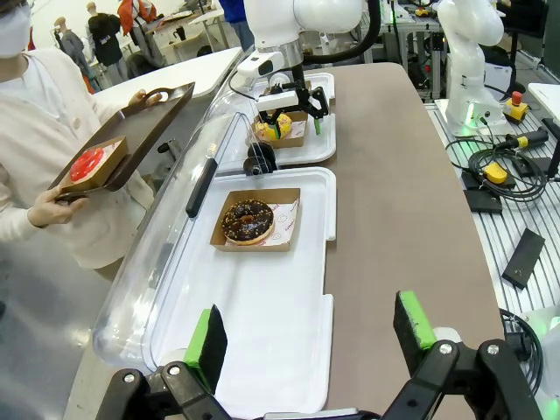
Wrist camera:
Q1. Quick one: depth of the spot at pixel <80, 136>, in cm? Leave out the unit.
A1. 65.7

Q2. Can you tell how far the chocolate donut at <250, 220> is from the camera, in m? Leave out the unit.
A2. 0.549

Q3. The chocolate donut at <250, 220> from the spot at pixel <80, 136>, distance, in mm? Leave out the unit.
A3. 493

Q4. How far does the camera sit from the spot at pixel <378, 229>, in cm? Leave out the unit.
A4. 51.1

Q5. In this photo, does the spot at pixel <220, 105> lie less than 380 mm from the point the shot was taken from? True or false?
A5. False.

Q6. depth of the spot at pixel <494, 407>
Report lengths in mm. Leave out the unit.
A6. 64

